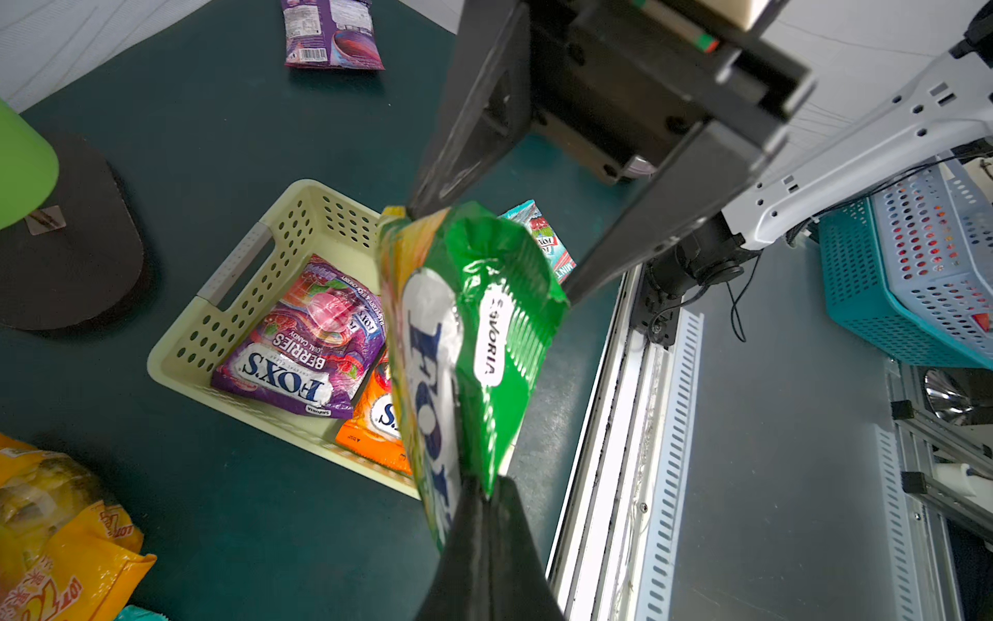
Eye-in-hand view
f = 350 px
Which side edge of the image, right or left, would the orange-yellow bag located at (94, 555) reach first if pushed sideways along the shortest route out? Left
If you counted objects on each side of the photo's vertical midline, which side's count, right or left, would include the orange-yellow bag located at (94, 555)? Left
